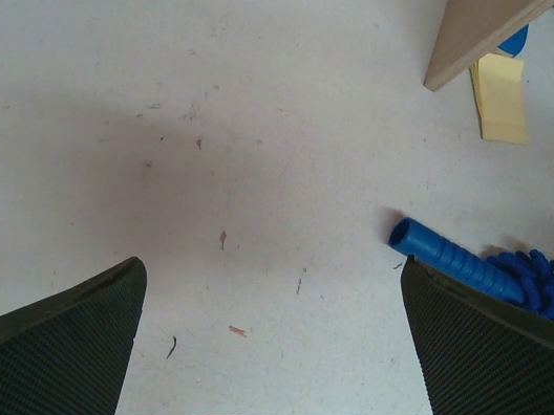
Along the camera's viewing axis, pixel x=467, y=80 is 0.35 m out.
Going straight from the white tabletop seen at x=256, y=124 to the yellow notepad seen at x=497, y=97 covers 0.22 m.
In the comparison between pixel x=206, y=95 and the yellow notepad seen at x=497, y=97, the closer to the camera is pixel x=206, y=95.
